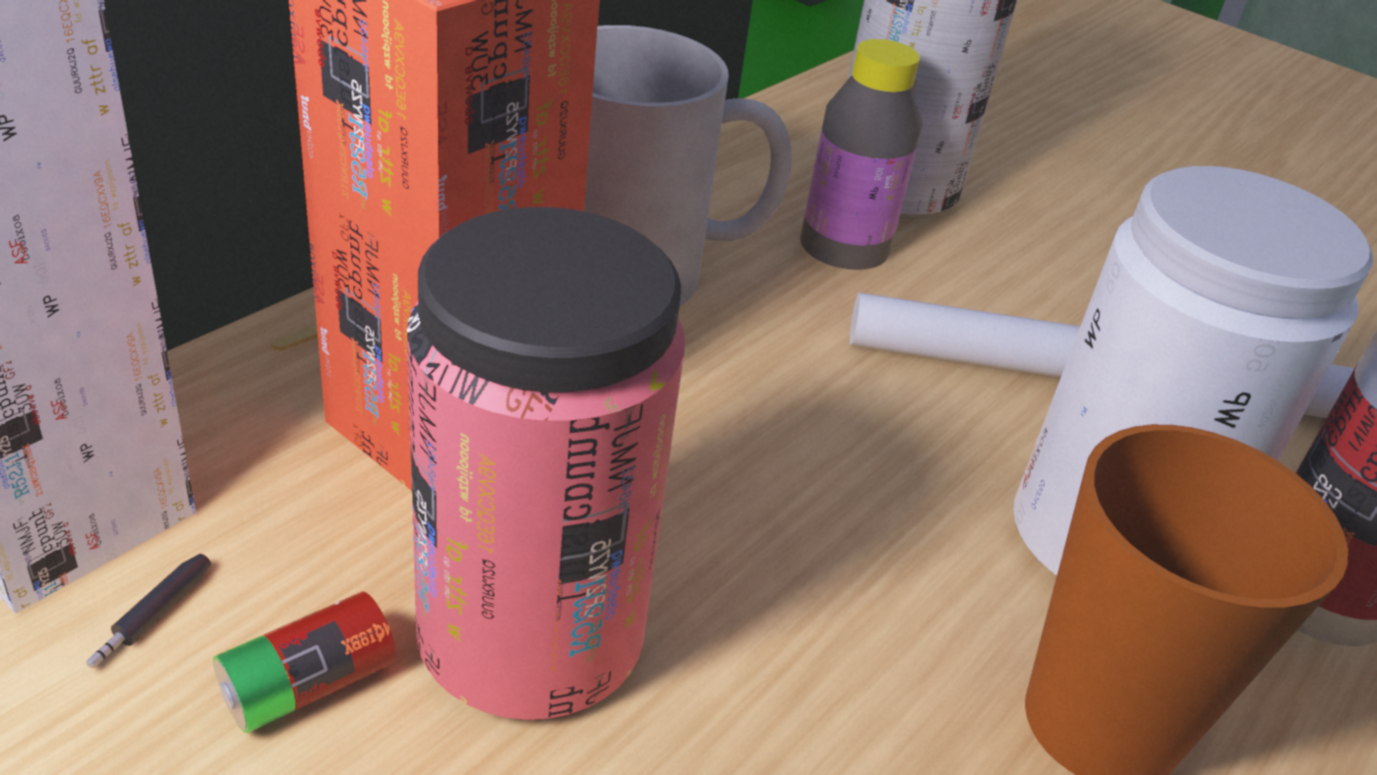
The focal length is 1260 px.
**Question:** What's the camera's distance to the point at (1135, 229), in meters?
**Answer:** 0.419 metres

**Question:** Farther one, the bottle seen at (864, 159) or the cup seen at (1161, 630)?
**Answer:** the bottle

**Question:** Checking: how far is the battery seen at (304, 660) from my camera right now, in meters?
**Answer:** 0.388 metres

